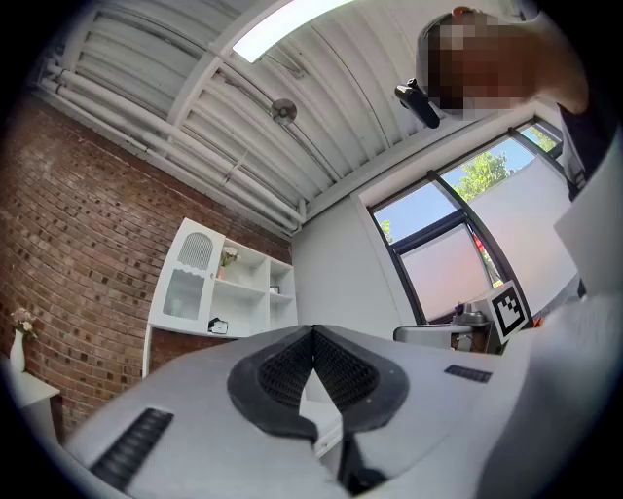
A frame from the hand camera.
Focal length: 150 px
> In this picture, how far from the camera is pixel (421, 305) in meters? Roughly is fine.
1.1 m
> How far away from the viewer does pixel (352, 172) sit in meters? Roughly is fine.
1.8 m
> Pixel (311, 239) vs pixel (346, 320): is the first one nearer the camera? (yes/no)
No
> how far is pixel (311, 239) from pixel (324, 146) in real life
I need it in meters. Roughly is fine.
1.2 m
